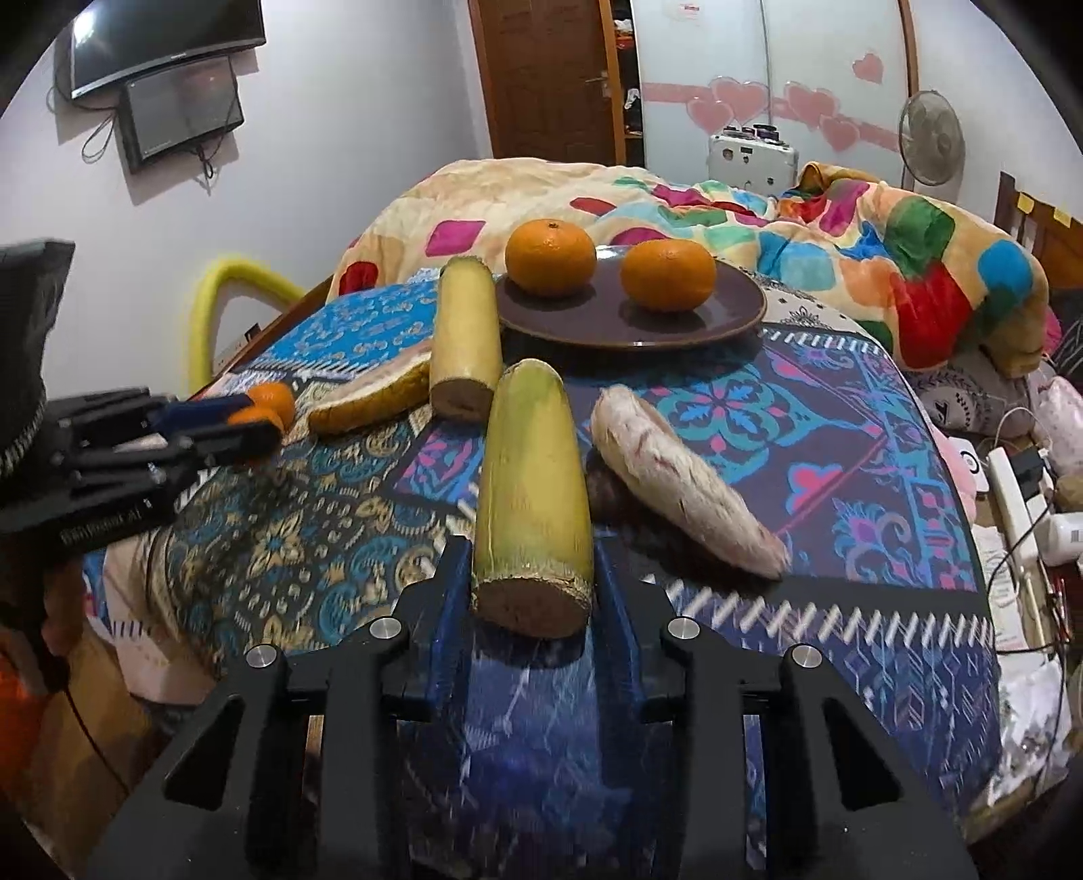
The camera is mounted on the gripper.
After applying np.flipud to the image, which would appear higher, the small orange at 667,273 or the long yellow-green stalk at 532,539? the long yellow-green stalk
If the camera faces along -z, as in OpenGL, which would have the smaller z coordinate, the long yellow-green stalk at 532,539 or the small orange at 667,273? the small orange
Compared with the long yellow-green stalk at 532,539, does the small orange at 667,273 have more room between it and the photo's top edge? no
